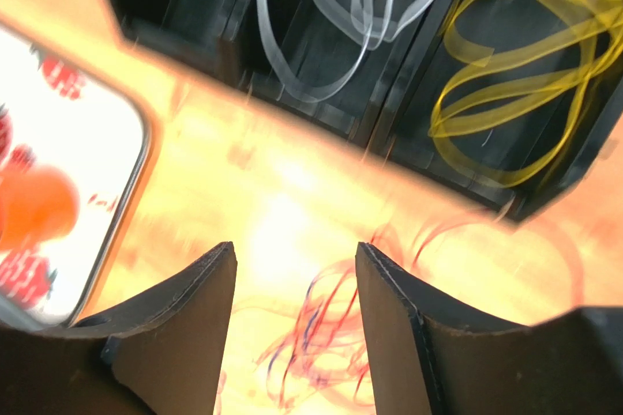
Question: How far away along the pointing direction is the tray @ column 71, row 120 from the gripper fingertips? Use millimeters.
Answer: 239 millimeters forward.

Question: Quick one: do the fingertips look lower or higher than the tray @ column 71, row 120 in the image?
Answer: In the image, the fingertips appear lower than the tray @ column 71, row 120.

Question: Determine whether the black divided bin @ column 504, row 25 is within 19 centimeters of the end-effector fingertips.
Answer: no

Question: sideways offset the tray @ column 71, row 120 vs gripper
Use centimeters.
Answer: 24.0 centimeters to the left, approximately.

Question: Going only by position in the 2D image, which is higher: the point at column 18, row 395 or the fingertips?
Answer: The fingertips are higher in the 2D image.

